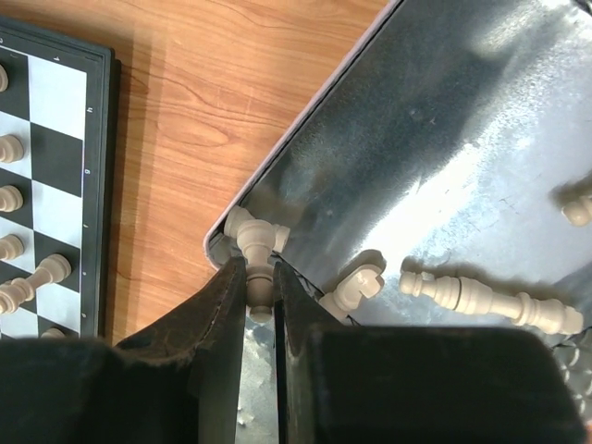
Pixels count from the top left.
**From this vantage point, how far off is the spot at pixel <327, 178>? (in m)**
0.204 m.

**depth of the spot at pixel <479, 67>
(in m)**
0.170 m.

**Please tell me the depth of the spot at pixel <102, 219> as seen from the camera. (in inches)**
8.9 in.

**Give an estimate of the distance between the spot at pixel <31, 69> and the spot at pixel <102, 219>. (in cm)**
8.7 cm.

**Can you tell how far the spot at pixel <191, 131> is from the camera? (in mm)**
215 mm.

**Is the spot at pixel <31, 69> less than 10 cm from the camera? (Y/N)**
N.

